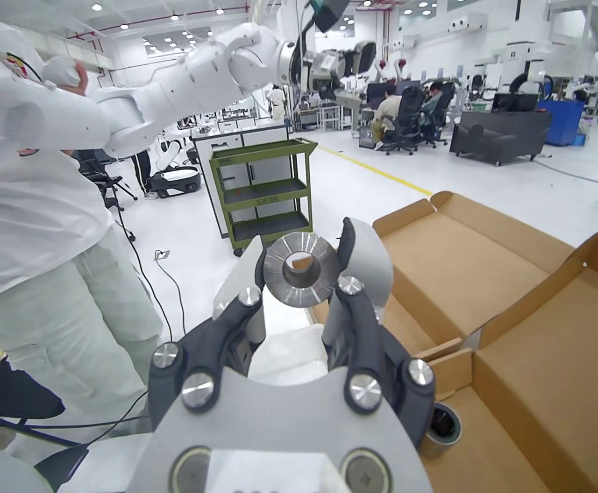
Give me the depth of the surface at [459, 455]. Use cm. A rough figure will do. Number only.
27
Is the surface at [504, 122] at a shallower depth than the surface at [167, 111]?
no
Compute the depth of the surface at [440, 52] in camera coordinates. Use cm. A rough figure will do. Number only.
454
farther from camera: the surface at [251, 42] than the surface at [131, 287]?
no
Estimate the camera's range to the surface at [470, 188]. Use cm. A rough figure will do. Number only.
213
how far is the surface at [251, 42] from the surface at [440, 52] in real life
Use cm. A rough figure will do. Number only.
648
